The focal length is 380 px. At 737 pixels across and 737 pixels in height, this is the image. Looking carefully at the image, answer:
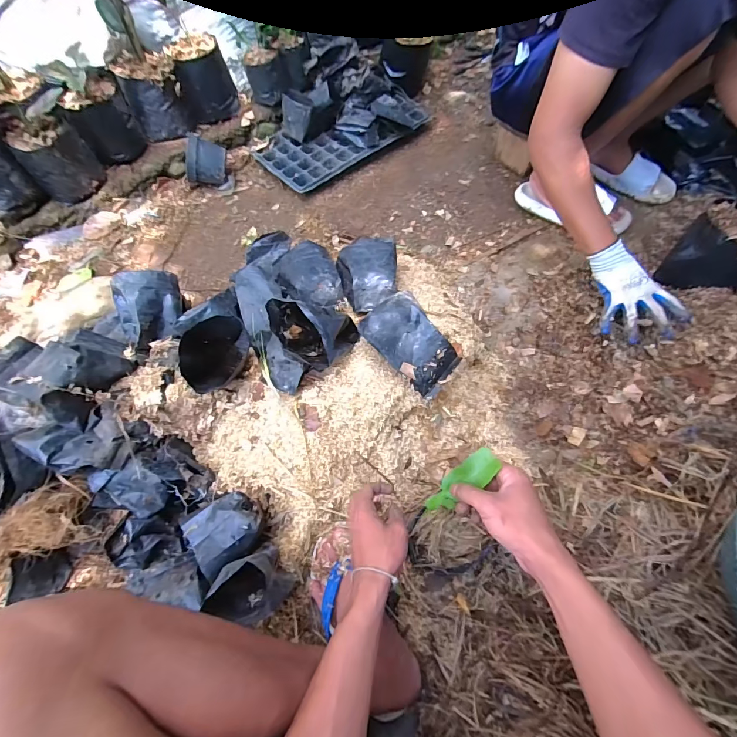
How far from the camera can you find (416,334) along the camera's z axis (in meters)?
0.601

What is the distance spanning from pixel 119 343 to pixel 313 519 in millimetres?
560

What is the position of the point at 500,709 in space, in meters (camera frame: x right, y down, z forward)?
(0.165, 0.425, 0.472)

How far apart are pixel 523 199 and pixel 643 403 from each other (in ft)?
2.071

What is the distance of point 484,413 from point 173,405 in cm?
55.2

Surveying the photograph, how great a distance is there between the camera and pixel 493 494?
428 millimetres

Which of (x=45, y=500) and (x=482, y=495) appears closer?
(x=482, y=495)

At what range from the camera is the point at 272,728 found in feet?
1.116

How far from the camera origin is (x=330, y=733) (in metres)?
0.326

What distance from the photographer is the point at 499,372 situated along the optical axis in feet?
2.596

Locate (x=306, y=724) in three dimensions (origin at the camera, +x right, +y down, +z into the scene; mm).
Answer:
(-54, 310, 331)

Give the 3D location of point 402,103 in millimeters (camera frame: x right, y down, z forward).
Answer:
(109, -838, 1201)

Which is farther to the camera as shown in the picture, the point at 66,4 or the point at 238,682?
the point at 66,4

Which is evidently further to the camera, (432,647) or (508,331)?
(508,331)

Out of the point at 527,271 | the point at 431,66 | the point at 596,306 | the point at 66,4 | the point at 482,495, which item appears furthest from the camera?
the point at 431,66

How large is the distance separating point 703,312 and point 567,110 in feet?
1.531

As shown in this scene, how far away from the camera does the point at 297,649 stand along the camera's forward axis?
1.367ft

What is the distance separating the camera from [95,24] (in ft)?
3.677

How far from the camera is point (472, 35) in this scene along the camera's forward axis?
147.8 cm

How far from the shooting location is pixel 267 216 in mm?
1081

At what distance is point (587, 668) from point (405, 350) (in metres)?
0.415

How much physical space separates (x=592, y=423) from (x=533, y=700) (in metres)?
0.438

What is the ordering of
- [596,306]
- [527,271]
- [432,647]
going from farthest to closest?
[527,271] > [596,306] > [432,647]
